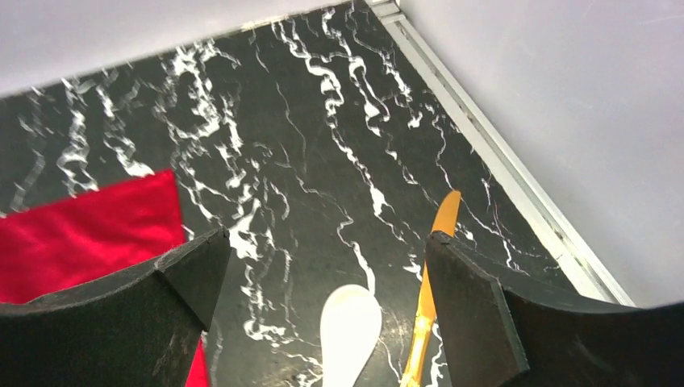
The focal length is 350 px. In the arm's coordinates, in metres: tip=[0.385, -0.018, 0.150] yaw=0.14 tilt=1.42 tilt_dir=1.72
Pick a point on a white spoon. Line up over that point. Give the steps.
White spoon: pixel (352, 314)
Going straight down, the gripper lands at: (341, 309)
Offset right in the picture ~ 0.008 m
Offset up in the picture ~ -0.004 m
Picture right, in the arm's axes = (cos(yaw), sin(yaw)) = (cos(0.14), sin(0.14)) = (0.990, 0.140)
Picture up, in the arm's axes = (-sin(yaw), cos(yaw)) = (-0.140, 0.990)
Move = offset right * picture right + offset up * picture up = 0.008 * (0.990, 0.140) + (-0.004) * (-0.140, 0.990) = (0.008, -0.003) m
Target = tip + move = (0.385, -0.018) + (0.008, -0.003) = (0.393, -0.021) m
Distance to move = sqrt(0.008**2 + (-0.003)**2) = 0.009 m
Lined up before moving (within 0.02 m)? 0.009 < 0.02, so yes
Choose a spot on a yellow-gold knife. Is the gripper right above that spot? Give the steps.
Yellow-gold knife: pixel (448, 211)
Going straight down, the gripper lands at: (341, 309)
Offset right in the picture ~ 0.095 m
Offset up in the picture ~ 0.086 m
Picture right, in the arm's axes = (cos(yaw), sin(yaw)) = (cos(0.14), sin(0.14)) = (0.990, 0.140)
Picture up, in the arm's axes = (-sin(yaw), cos(yaw)) = (-0.140, 0.990)
Move = offset right * picture right + offset up * picture up = 0.095 * (0.990, 0.140) + 0.086 * (-0.140, 0.990) = (0.082, 0.098) m
Target = tip + move = (0.385, -0.018) + (0.082, 0.098) = (0.467, 0.080) m
Distance to move = sqrt(0.082**2 + 0.098**2) = 0.128 m
Lined up (within 0.02 m)? 0.128 >= 0.02, so no
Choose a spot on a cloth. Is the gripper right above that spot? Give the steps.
Cloth: pixel (91, 234)
Going straight down, the gripper lands at: (341, 309)
Offset right in the picture ~ -0.226 m
Offset up in the picture ~ 0.073 m
Picture right, in the arm's axes = (cos(yaw), sin(yaw)) = (cos(0.14), sin(0.14)) = (0.990, 0.140)
Picture up, in the arm's axes = (-sin(yaw), cos(yaw)) = (-0.140, 0.990)
Move = offset right * picture right + offset up * picture up = -0.226 * (0.990, 0.140) + 0.073 * (-0.140, 0.990) = (-0.234, 0.041) m
Target = tip + move = (0.385, -0.018) + (-0.234, 0.041) = (0.151, 0.023) m
Distance to move = sqrt((-0.234)**2 + 0.041**2) = 0.238 m
Lined up (within 0.02 m)? 0.238 >= 0.02, so no
